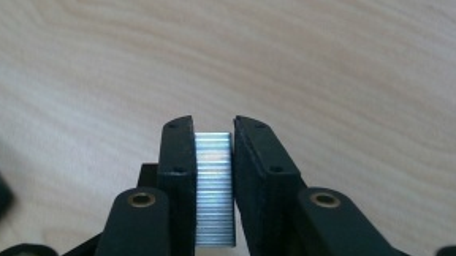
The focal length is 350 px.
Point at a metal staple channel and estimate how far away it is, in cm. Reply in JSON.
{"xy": [211, 143], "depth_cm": 10.2}
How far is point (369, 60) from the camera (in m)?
0.189
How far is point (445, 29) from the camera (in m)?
0.199
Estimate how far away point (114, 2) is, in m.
0.217
